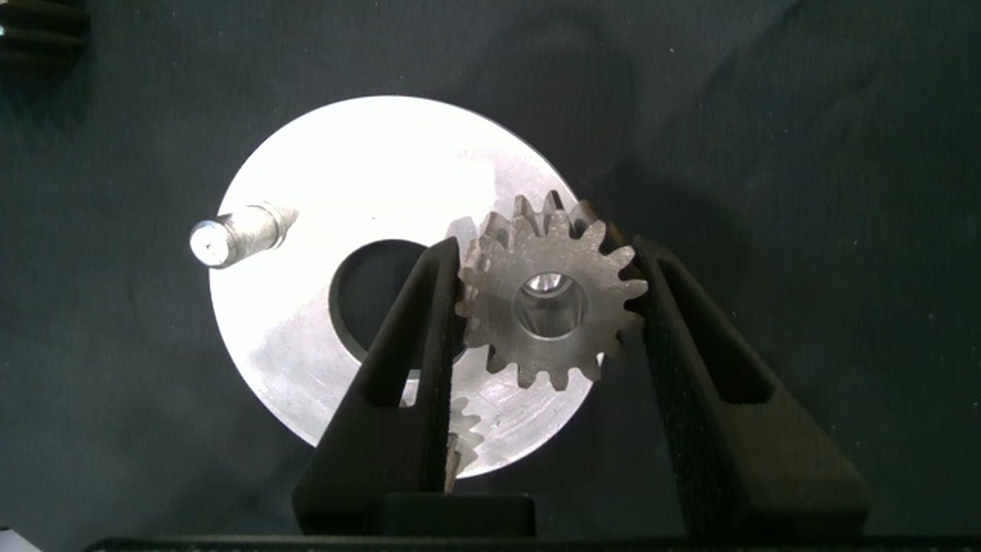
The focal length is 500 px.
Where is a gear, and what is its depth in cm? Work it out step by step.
Location: (523, 316)
Edge pixels: (499, 370), (593, 215)
Apparent span = √((593 − 499)² + (370 − 215)²) = 181 px
Actual span ≈ 3.9 cm
Depth = focal length × actual span / apparent span = 500 × 3.9 / 181 = 10.8 cm
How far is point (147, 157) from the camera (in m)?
0.169
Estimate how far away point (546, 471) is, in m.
0.189
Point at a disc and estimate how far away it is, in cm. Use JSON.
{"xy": [390, 167], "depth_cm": 15.1}
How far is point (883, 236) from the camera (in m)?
0.147
